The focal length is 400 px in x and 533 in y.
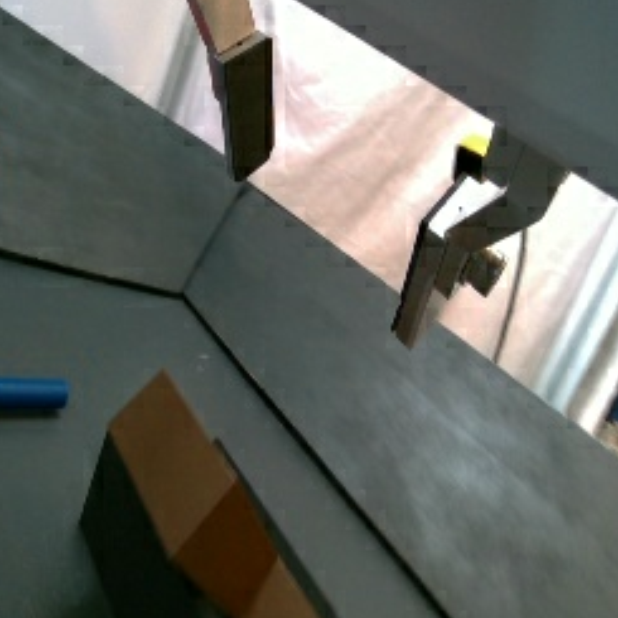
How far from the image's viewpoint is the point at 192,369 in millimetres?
419

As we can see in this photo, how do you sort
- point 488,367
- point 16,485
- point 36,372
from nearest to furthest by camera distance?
1. point 16,485
2. point 36,372
3. point 488,367

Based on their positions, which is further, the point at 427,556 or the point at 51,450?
the point at 427,556

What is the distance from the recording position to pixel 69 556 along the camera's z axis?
0.197m

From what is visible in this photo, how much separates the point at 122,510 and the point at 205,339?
31.2 cm

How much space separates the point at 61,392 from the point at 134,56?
2.984ft

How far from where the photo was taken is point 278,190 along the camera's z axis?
0.685 metres

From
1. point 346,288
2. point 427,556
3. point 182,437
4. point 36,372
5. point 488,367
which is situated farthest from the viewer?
point 346,288

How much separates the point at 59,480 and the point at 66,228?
27.9 cm

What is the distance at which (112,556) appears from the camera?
0.630ft

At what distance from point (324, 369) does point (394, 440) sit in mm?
101

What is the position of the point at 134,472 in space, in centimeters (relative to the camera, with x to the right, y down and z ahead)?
(-6.9, 4.9, 15.5)

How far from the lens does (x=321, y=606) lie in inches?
8.31

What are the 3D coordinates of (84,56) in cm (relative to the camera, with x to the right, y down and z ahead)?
(-52.0, -43.9, 89.3)

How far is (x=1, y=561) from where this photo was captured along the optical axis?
0.178m

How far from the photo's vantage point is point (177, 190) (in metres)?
0.570

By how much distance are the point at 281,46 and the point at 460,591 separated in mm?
681

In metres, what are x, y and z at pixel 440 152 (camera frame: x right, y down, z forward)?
(0.186, -0.166, 0.564)

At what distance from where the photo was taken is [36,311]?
0.345 meters

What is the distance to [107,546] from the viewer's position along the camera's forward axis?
0.195 meters

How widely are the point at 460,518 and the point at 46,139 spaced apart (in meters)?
0.517

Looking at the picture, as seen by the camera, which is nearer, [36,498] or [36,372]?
[36,498]

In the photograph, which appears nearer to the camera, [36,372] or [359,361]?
[36,372]
